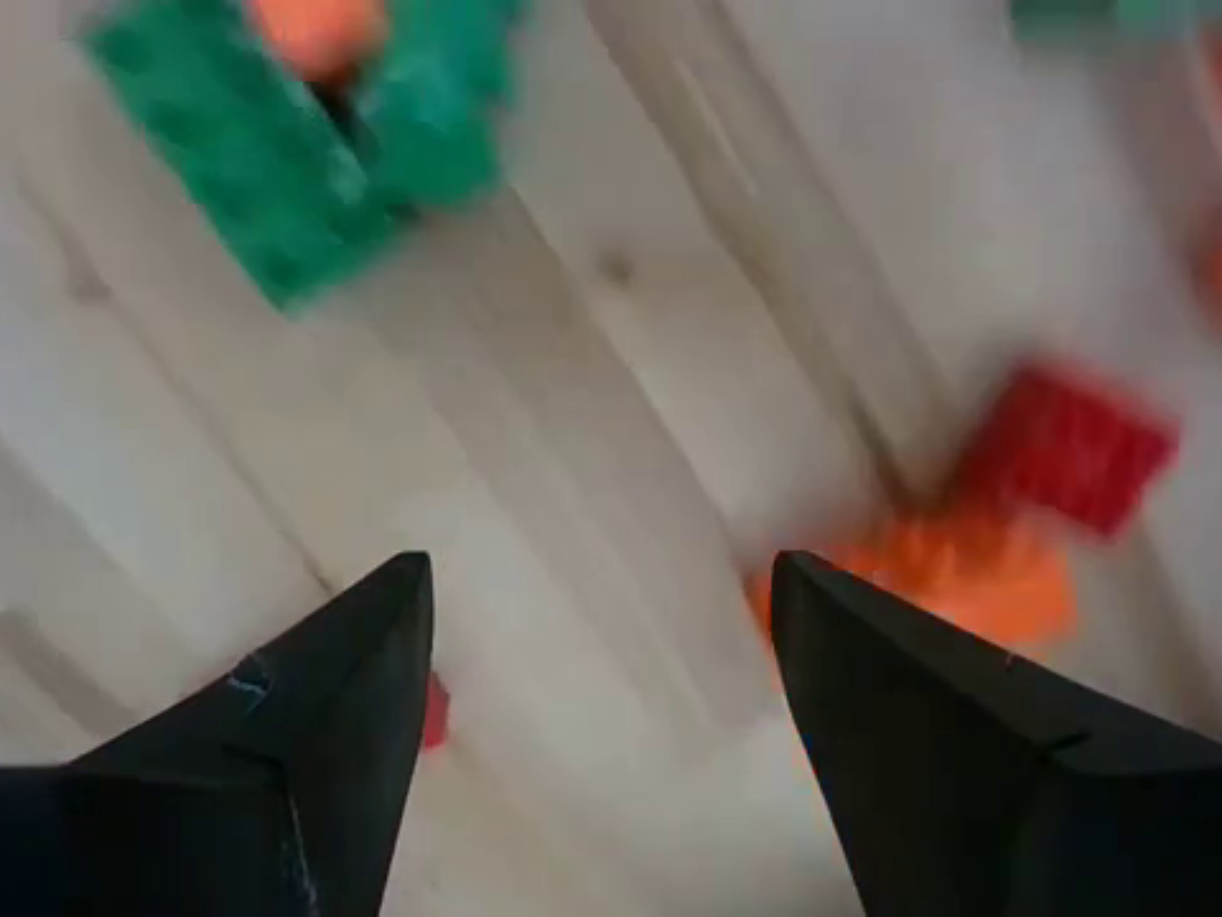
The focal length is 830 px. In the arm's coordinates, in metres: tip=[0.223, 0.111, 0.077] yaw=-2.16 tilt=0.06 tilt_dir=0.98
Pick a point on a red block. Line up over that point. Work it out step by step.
Red block: pixel (1070, 449)
Where the gripper would land: (612, 393)
Offset right in the image ~ 0.098 m
Offset up in the image ~ -0.007 m
Image right, in the arm's axes = (cos(yaw), sin(yaw)) = (cos(-2.16), sin(-2.16)) = (-0.556, -0.831)
Image up, in the arm's axes = (-sin(yaw), cos(yaw)) = (0.831, -0.556)
Move = offset right * image right + offset up * image up = 0.098 * (-0.556, -0.831) + (-0.007) * (0.831, -0.556) = (-0.060, -0.078) m
Target = tip + move = (0.223, 0.111) + (-0.060, -0.078) = (0.163, 0.033) m
Length of the move = sqrt((-0.060)**2 + (-0.078)**2) = 0.098 m
Already lined up (within 0.02 m)? 0.098 >= 0.02, so no
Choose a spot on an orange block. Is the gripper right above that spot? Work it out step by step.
Orange block: pixel (958, 559)
Where the gripper would land: (612, 393)
Offset right in the image ~ 0.076 m
Offset up in the image ~ -0.029 m
Image right, in the arm's axes = (cos(yaw), sin(yaw)) = (cos(-2.16), sin(-2.16)) = (-0.556, -0.831)
Image up, in the arm's axes = (-sin(yaw), cos(yaw)) = (0.831, -0.556)
Move = offset right * image right + offset up * image up = 0.076 * (-0.556, -0.831) + (-0.029) * (0.831, -0.556) = (-0.066, -0.047) m
Target = tip + move = (0.223, 0.111) + (-0.066, -0.047) = (0.157, 0.064) m
Length of the move = sqrt((-0.066)**2 + (-0.047)**2) = 0.081 m
Lined up (within 0.02 m)? 0.081 >= 0.02, so no
